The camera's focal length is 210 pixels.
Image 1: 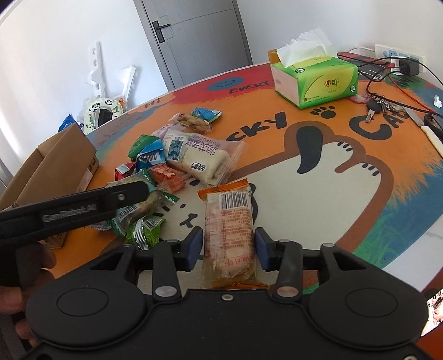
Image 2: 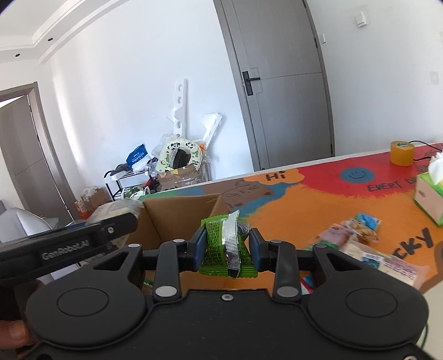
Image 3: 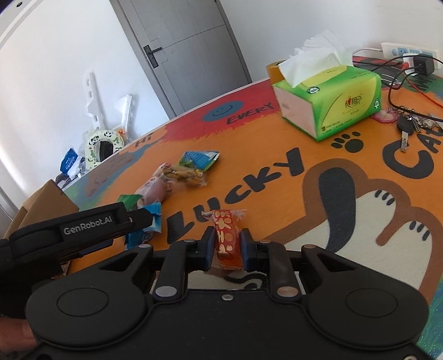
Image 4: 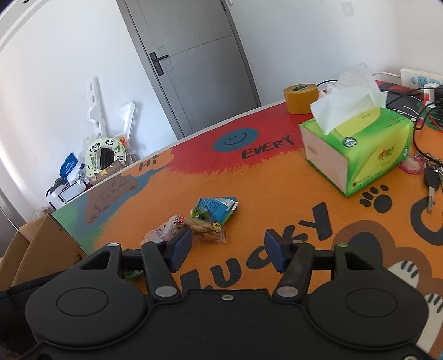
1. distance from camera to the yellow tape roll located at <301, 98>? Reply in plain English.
Around 15.3 inches.
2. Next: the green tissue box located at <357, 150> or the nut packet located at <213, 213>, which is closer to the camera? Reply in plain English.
The green tissue box is closer.
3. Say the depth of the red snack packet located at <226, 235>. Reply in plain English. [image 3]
It's roughly 4.8 inches from the lens.
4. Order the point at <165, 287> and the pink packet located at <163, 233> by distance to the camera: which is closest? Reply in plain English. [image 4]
The point at <165, 287> is in front.
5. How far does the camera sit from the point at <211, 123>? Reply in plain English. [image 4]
It's 74.8 inches away.
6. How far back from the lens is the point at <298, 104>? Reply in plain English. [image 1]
The depth is 11.5 inches.
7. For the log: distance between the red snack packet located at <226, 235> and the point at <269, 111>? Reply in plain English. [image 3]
Straight line: 11.1 inches.
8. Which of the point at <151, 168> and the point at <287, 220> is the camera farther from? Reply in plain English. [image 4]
The point at <151, 168> is further away.
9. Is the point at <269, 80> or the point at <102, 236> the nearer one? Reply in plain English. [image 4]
That's the point at <102, 236>.
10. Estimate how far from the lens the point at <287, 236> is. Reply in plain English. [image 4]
Maybe 7.8 inches.
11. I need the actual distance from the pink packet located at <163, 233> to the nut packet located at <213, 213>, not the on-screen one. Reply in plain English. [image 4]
Best guess: 2.4 inches.
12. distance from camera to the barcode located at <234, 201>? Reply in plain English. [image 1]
Roughly 5.4 inches from the viewpoint.
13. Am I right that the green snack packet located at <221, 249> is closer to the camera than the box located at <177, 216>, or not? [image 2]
Yes
